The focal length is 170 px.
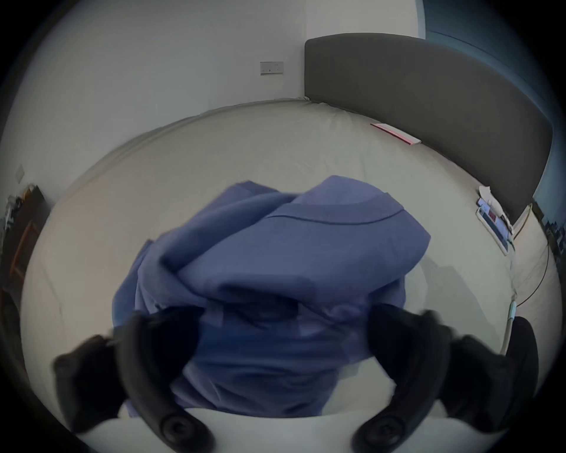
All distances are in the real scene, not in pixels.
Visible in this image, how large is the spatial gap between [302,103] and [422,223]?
3.291 ft

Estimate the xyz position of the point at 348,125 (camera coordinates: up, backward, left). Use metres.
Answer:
(0.387, -0.531, -0.248)

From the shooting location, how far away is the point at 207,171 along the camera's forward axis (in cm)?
30.6

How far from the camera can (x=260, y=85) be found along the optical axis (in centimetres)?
86.7

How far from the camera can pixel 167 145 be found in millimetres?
455

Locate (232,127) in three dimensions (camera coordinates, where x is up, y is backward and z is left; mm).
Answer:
(354, -508, 179)

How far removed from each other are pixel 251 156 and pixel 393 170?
322 millimetres

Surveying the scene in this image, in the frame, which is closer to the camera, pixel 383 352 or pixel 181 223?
pixel 383 352

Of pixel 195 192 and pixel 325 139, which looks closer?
pixel 195 192

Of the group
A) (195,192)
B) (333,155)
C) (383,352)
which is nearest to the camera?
(383,352)

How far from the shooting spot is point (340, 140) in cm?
40.9

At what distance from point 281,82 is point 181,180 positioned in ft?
3.740

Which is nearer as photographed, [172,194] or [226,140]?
[172,194]

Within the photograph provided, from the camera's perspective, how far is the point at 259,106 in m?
0.789

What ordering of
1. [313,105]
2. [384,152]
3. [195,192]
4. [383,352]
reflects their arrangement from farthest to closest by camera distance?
[313,105] > [384,152] > [195,192] > [383,352]

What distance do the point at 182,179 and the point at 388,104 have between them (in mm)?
903

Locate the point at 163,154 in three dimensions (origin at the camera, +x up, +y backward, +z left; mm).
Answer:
(225, -402, 373)

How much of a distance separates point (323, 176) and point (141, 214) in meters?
0.335

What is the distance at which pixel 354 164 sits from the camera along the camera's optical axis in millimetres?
319

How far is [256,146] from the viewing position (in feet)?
1.230

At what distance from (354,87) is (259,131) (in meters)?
0.695

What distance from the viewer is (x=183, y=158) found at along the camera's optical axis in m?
0.363

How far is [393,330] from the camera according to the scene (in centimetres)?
6.1
